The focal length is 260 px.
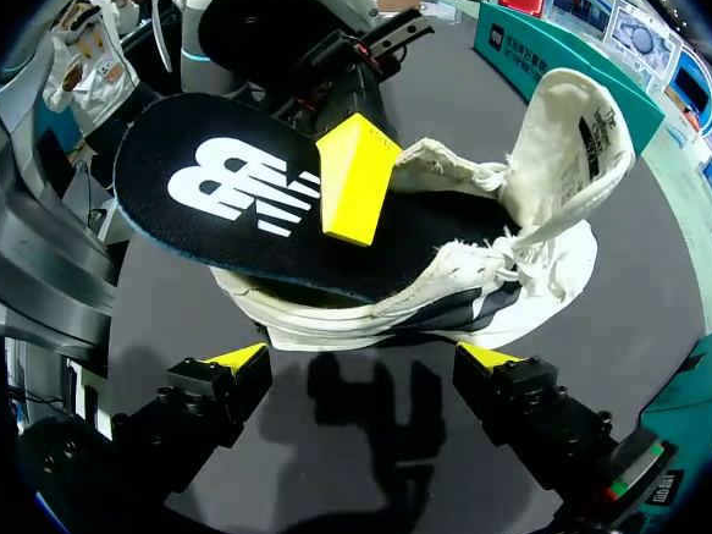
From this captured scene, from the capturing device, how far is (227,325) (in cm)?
20.1

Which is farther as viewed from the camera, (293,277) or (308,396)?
(308,396)

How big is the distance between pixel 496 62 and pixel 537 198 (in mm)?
495

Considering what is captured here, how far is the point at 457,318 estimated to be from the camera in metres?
0.13

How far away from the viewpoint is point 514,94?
31.4 cm

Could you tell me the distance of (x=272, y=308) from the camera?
0.387 ft

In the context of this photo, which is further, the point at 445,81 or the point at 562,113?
the point at 445,81

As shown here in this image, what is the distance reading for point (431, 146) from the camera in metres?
0.10

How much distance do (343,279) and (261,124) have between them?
0.207 ft

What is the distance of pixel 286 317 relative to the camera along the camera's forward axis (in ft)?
0.39

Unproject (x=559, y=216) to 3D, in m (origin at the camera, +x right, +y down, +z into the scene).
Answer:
(0.067, -0.016, 0.065)

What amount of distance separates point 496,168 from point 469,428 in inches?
7.08

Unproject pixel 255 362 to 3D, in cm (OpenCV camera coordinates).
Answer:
(-4.2, 4.0, 9.9)

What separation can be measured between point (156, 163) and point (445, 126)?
0.32 m

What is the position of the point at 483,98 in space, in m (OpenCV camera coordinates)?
(0.198, -0.262, 0.307)

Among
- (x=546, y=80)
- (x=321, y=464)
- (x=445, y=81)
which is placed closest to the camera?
(x=546, y=80)

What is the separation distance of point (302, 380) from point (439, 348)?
10.6 centimetres

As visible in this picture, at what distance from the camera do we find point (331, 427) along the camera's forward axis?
16.5 centimetres

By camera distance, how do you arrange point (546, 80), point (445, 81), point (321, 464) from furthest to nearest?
point (445, 81)
point (321, 464)
point (546, 80)

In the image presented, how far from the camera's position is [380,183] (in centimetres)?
9.1

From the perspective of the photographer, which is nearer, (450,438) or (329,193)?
(329,193)

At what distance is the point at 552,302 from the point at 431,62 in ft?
1.53

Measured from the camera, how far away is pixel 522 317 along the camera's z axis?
14.6 cm
